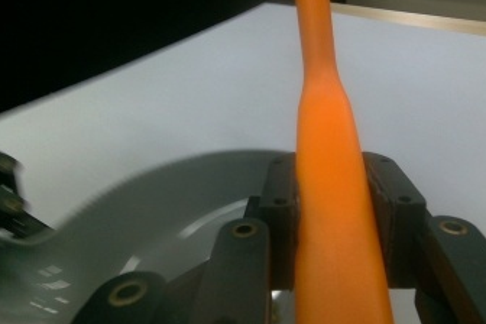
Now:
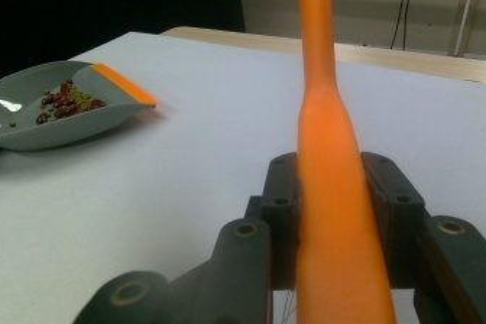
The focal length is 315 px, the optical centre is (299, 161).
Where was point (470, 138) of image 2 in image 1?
out of view
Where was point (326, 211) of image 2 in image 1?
moved
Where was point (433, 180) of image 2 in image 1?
out of view
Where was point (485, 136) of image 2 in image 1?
out of view
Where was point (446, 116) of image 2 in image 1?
out of view
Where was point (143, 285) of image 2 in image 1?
on the gripper
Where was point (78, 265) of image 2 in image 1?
hidden
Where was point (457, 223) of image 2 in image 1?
on the gripper
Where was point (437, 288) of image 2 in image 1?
on the gripper
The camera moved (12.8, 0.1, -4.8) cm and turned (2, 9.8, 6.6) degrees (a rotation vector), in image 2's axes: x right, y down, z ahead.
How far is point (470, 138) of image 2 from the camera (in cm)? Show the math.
Same point in image 1: out of view, so can't triangulate
Depth ~ 25.1 cm
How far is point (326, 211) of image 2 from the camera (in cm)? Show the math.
Same point in image 1: it moved, so can't triangulate
Depth ~ 8.8 cm
